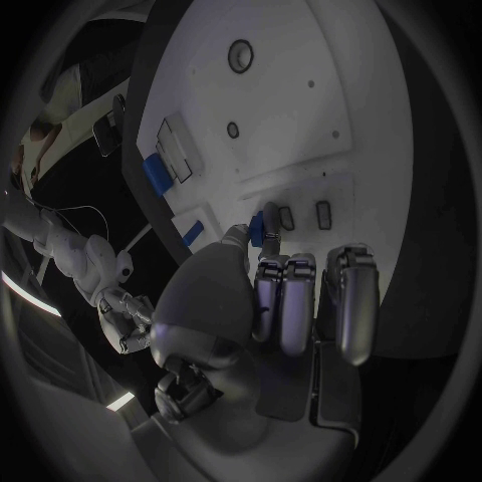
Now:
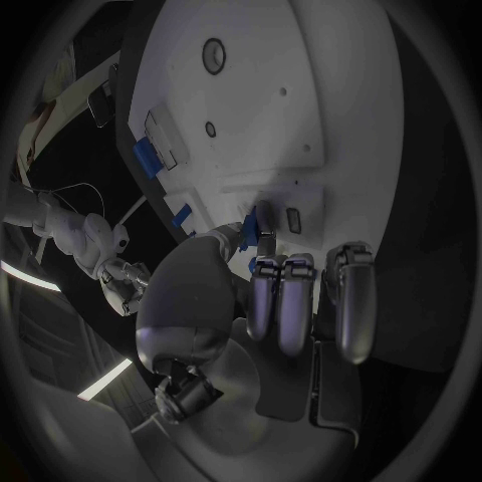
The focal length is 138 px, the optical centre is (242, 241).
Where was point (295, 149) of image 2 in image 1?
[325, 137]
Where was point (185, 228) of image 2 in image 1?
[194, 249]
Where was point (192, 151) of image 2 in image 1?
[208, 160]
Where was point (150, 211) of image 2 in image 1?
[154, 240]
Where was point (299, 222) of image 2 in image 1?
[330, 216]
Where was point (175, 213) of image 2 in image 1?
[183, 234]
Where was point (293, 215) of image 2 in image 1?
[323, 209]
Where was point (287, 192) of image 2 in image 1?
[317, 184]
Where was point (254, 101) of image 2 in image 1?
[282, 95]
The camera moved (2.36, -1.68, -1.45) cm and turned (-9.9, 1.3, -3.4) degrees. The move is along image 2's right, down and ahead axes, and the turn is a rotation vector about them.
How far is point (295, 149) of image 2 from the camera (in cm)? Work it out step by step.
Same point in image 1: (325, 137)
Lens distortion: too large to triangulate
Estimated depth ≈ 7.8 cm
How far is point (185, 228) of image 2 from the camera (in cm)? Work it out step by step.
Same point in image 1: (194, 249)
Lens distortion: small
Without the rotation = (194, 249) rotated by (9.9, -1.3, 3.4) degrees = (190, 222)
Disparity in y = 222 − 228 = -6 px, too small to triangulate
Estimated depth ≈ 33.3 cm
